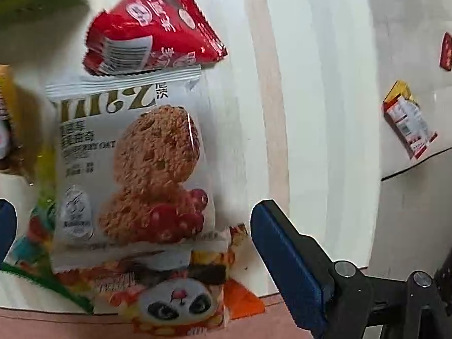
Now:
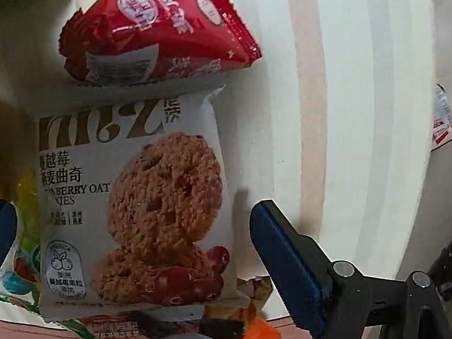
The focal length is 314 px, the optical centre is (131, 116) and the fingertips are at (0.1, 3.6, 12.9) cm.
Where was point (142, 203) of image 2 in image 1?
[140, 154]
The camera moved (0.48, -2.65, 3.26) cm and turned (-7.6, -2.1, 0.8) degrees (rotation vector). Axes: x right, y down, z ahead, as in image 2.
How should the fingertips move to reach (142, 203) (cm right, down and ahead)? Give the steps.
Same point in image 1: (140, 154)
Lens distortion: small
Corrected for the turn = (140, 154) rotated by (7.6, 2.1, -0.8) degrees = (152, 112)
Parallax in y = 112 - 203 = -91 px
Pixels from centre = 112 - 116 = -4 px
Depth = (focal length × move down - pixels from centre × move ahead) / parallax = (314 × (-2.65) - (-4) × 3.26) / (-91) = (-832.1 - (-13.04)) / (-91) = -819.06 / (-91) = 9.0 cm
Right of the camera = (x - centre x) × depth / focal length = (142 - 131) × 9.0 / 314 = 0.3 cm
Down from the camera = (y - centre y) × depth / focal length = (203 - 116) × 9.0 / 314 = 2.5 cm
Offset = (right, down, depth) - fingertips = (0.3, 2.5, 9.0) - (0.1, 3.6, 12.9) = (0.2, -1.1, -3.9) cm
Would closing now pinch that exact spot? no
